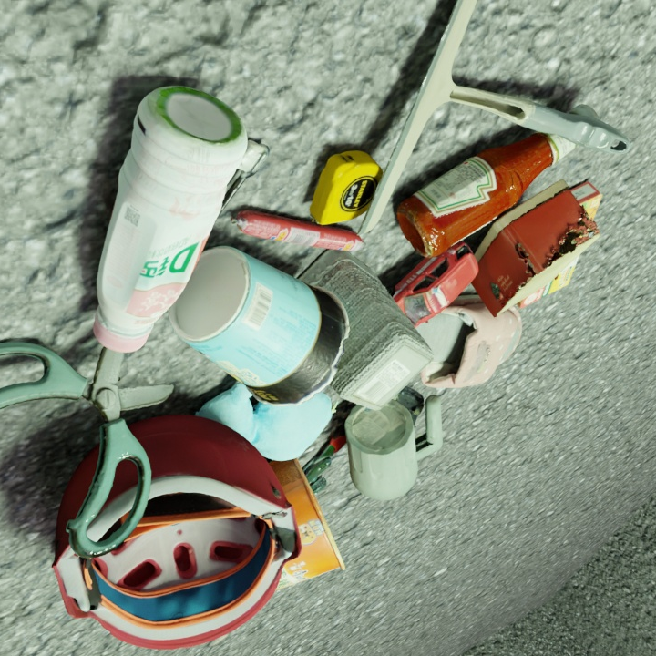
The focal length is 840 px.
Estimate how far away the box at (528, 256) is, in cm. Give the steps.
Edges: (471, 283), (595, 209)
Actual size ≈ 14.3 cm
Size in the image = √((595 − 471)² + (283 − 209)²) = 144 px
Distance from the camera = focal length × actual size / size in the image = 840 × 14.3 / 144 = 83.4 cm
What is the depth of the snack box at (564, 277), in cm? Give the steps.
Edges: (588, 180), (531, 304)
Actual size ≈ 15.7 cm
Size in the image = √((588 − 531)² + (304 − 180)²) = 136 px
Distance from the camera = focal length × actual size / size in the image = 840 × 15.7 / 136 = 97.0 cm
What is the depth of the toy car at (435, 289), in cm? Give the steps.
Edges: (401, 310), (472, 251)
Actual size ≈ 9.0 cm
Size in the image = √((472 − 401)² + (310 − 251)²) = 92 px
Distance from the camera = focal length × actual size / size in the image = 840 × 9.0 / 92 = 82.2 cm
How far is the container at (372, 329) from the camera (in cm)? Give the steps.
Edges: (304, 269), (398, 395)
Actual size ≈ 14.1 cm
Size in the image = √((398 − 304)² + (395 − 269)²) = 157 px
Distance from the camera = focal length × actual size / size in the image = 840 × 14.1 / 157 = 75.4 cm
